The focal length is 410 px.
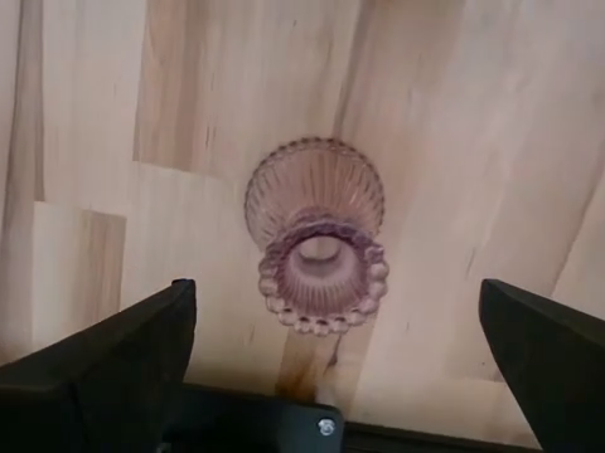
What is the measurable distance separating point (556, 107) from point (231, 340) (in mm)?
205

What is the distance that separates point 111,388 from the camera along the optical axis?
68 millimetres

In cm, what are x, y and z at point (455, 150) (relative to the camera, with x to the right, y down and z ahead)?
(7.5, -3.7, 19.9)

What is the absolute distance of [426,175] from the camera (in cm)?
20.2

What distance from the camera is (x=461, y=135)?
0.197 metres

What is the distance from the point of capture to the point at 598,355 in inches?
2.68

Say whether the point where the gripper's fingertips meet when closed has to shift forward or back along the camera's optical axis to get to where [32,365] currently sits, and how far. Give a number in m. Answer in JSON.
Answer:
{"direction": "back", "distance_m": 0.046}

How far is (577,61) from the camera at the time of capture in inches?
7.43

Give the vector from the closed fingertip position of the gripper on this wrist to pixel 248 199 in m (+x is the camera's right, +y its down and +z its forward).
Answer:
(-0.037, -0.033, 0.091)

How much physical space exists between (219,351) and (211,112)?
0.424 ft

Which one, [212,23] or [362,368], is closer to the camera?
[212,23]

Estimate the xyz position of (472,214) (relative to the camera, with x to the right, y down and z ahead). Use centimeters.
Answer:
(8.7, -0.6, 20.8)

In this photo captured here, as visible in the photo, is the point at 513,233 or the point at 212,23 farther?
the point at 513,233

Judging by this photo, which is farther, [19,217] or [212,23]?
[19,217]

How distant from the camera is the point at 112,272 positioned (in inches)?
8.46

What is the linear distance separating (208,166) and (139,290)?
0.078 meters

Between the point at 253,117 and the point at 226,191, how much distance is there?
0.039 metres

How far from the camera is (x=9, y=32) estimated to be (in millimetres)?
183

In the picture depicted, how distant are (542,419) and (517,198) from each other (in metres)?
0.148

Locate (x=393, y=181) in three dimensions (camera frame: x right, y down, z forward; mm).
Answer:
(45, -22, 203)

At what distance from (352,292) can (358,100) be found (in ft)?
0.337

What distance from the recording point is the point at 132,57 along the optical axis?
0.611ft

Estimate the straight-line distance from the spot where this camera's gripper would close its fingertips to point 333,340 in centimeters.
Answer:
12.7

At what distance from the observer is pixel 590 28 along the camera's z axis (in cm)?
18.5

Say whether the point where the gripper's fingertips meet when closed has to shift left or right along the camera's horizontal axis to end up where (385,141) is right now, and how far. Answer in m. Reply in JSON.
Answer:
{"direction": "right", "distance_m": 0.029}
